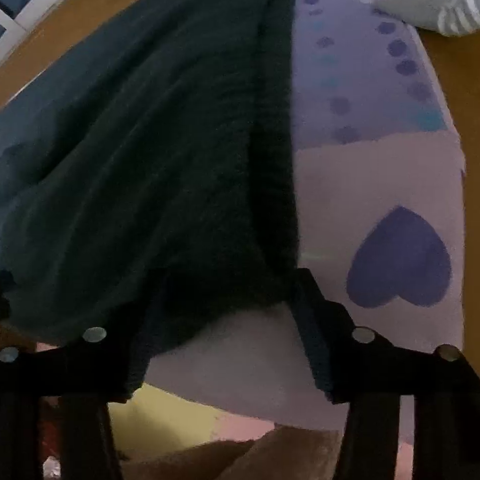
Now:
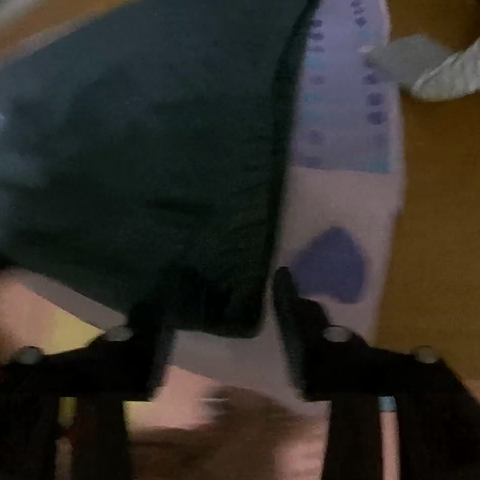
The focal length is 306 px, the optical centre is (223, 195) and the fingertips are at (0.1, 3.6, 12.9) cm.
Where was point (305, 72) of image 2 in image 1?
[308, 36]
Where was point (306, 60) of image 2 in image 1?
[306, 24]
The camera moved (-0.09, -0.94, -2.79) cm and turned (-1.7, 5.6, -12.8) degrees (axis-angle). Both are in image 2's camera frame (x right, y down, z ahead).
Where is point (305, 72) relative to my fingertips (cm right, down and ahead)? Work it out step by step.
Same point in image 1: (308, 36)
Lens distortion: too large to triangulate
Depth ≈ 21.5 cm
Right of the camera ≈ 6.2 cm
Down from the camera ≈ -9.4 cm
Offset = (right, down, depth) - fingertips = (6.2, -9.4, 21.5) - (0.1, 3.6, 12.9) = (6.1, -13.0, 8.6) cm
Would the fingertips close on that exact spot? no
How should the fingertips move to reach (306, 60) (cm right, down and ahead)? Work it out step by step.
Same point in image 1: (306, 24)
Lens distortion: too large to triangulate
Depth ≈ 21.8 cm
Right of the camera ≈ 6.5 cm
Down from the camera ≈ -10.6 cm
Offset = (right, down, depth) - fingertips = (6.5, -10.6, 21.8) - (0.1, 3.6, 12.9) = (6.4, -14.2, 8.9) cm
Would the fingertips close on that exact spot? no
